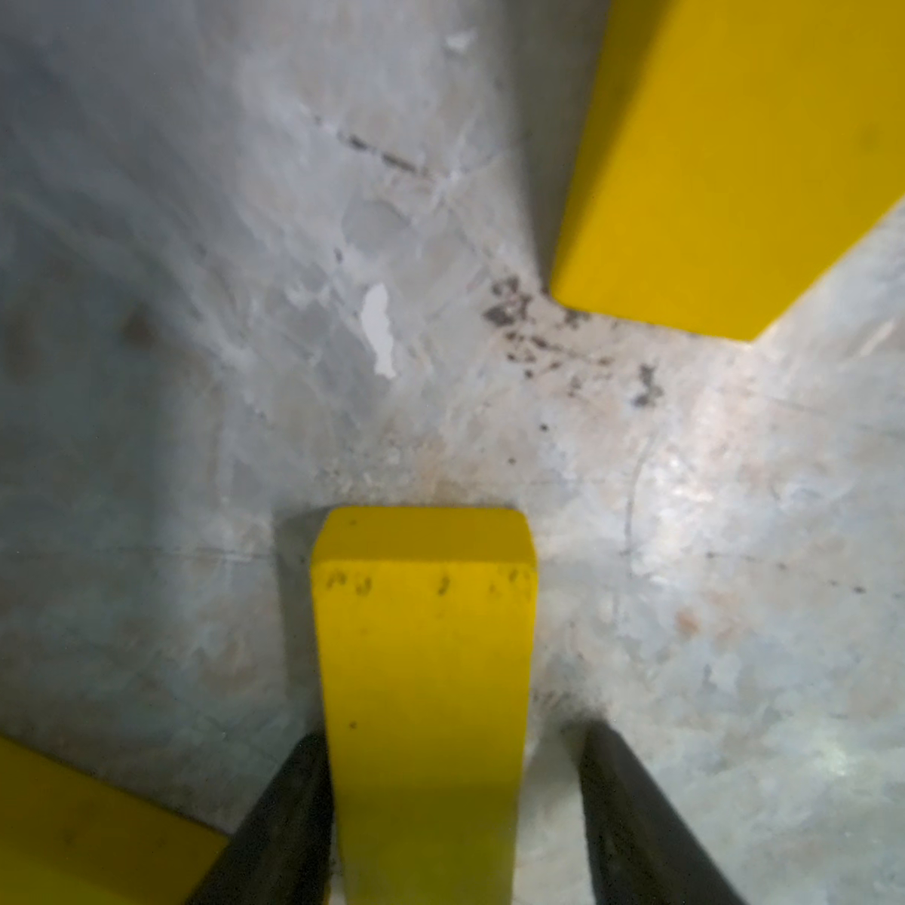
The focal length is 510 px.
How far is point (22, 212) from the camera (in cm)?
6.5
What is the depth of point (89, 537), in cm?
8.1
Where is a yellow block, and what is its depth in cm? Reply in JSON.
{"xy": [425, 579], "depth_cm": 6.5}
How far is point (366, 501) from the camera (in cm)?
7.9
